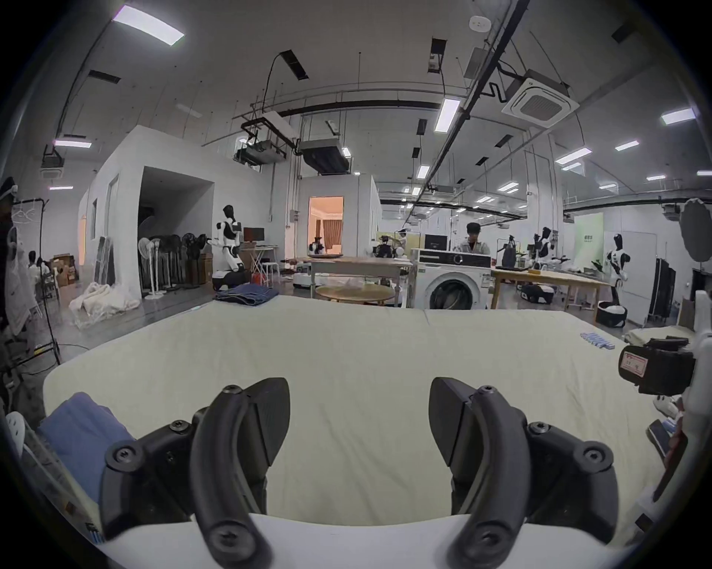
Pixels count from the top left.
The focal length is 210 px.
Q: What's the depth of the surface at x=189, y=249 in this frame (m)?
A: The surface at x=189, y=249 lies at roughly 3.510 m from the camera.
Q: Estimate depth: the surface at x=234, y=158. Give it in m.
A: In camera coordinates, the surface at x=234, y=158 has a depth of 4.725 m.
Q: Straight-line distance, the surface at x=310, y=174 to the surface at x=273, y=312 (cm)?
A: The distance of the surface at x=310, y=174 from the surface at x=273, y=312 is about 698.4 cm.
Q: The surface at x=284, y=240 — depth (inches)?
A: Along the camera's viewing axis, the surface at x=284, y=240 is 236.8 in out.
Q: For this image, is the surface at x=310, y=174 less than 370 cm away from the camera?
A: No
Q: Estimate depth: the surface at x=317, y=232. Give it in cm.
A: The surface at x=317, y=232 has a depth from the camera of 705.4 cm.
